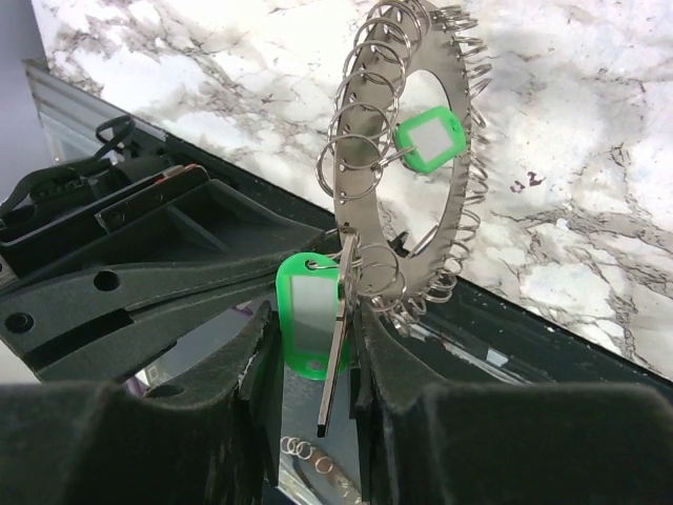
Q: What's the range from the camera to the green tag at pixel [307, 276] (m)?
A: I'd say 0.118 m.
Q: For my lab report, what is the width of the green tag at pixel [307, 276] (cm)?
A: 1.7 cm wide.
